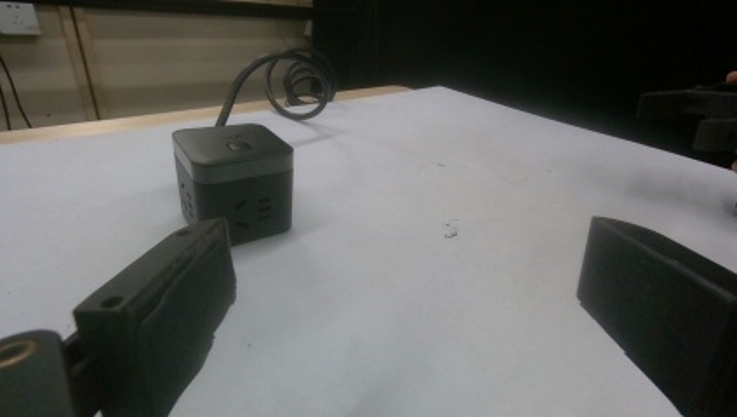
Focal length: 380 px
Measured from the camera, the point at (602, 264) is 0.085 metres away.
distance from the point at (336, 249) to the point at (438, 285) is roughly 0.069 metres
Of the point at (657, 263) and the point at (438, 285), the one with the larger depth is the point at (438, 285).
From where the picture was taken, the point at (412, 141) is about 0.437 metres away.
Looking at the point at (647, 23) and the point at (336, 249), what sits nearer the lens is the point at (336, 249).
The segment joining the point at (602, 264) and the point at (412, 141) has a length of 0.363 metres.
